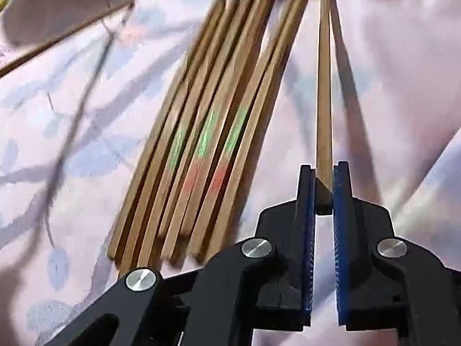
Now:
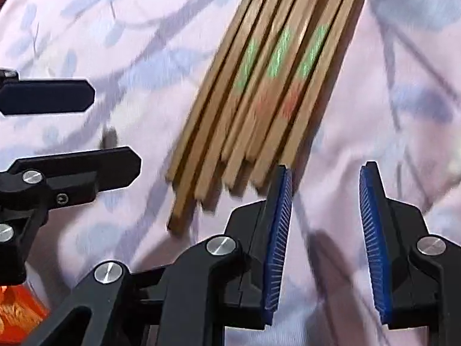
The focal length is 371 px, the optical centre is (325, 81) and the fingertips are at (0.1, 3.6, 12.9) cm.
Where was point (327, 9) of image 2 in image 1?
[247, 92]
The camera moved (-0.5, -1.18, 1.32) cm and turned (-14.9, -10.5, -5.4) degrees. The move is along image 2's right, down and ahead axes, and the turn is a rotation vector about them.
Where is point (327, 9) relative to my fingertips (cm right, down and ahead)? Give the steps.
In image 1: (247, 92)
Lens distortion: too large to triangulate
Depth by eye ≈ 18.7 cm
Right of the camera = (x - centre x) * depth / focal length = (327 - 325) * 18.7 / 371 = 0.1 cm
Down from the camera = (y - centre y) * depth / focal length = (9 - 81) * 18.7 / 371 = -3.6 cm
From the fingertips = (right, down, depth) - fingertips = (0.1, -3.6, 18.7) - (0.1, 3.6, 12.9) = (0.0, -7.2, 5.8) cm
Between the fingers? no
